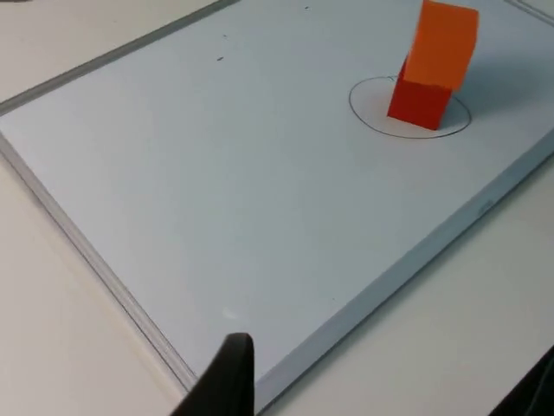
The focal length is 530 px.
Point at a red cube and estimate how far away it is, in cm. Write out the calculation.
Position in the image: (417, 102)
Edges: (395, 87), (445, 107)
Apparent size = sqrt((445 - 395)^2 + (107 - 87)^2) = 54 px
Real size ≈ 5.0 cm
Depth = focal length * real size / apparent size = 530 * 5.0 / 54 = 49.1 cm
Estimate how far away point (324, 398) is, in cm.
37.0
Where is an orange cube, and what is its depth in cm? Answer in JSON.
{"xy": [441, 42], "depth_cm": 44.8}
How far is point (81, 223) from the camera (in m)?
0.448
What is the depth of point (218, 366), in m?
0.095
